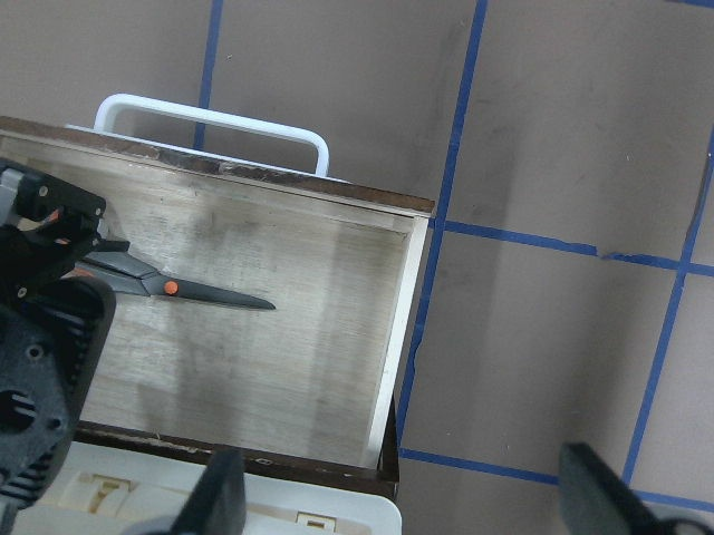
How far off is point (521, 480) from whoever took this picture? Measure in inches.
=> around 21.0 inches
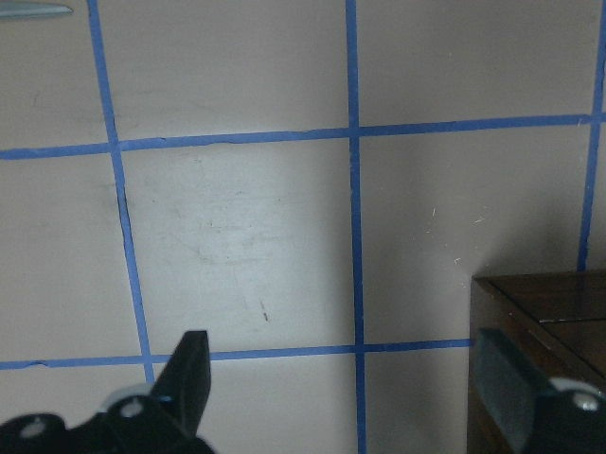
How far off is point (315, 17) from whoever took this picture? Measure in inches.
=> around 16.2 inches
